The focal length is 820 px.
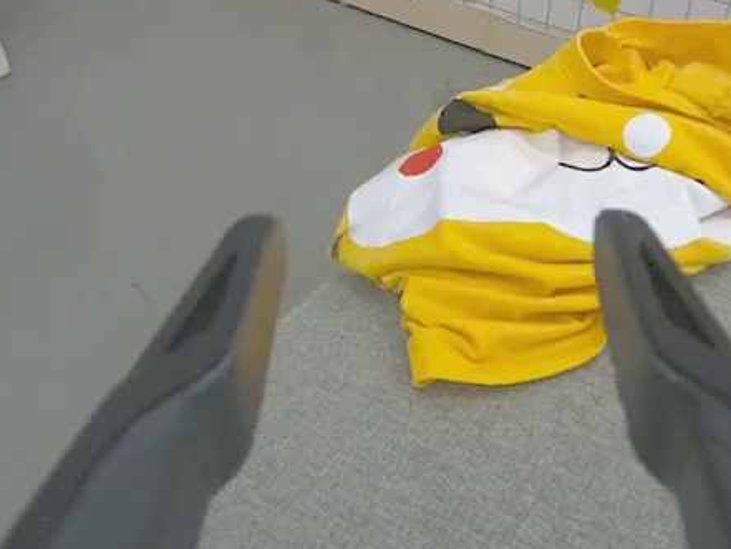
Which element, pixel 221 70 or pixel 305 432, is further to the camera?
pixel 221 70

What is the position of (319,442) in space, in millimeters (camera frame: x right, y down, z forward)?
(-15, 55, 277)

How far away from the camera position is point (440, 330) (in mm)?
294

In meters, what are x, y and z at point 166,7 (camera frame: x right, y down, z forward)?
(-0.359, -0.483, 1.432)

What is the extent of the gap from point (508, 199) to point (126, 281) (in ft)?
2.107

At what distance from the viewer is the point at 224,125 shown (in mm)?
1122

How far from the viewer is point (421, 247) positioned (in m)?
0.306

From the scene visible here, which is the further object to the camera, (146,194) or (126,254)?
(146,194)

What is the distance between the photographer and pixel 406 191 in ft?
1.108

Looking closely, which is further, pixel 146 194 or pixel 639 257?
pixel 146 194

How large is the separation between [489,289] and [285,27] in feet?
3.792

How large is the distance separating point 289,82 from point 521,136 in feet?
3.003

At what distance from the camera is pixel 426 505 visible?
25.3cm

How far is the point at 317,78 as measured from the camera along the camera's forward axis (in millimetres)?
1215

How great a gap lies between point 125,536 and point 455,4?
49.56 inches

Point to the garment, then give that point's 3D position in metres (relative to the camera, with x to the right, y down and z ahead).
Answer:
[642, 176], at (0.107, -0.038, 0.307)

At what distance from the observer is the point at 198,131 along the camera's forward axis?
110.9cm

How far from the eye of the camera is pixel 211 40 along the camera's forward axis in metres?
1.321
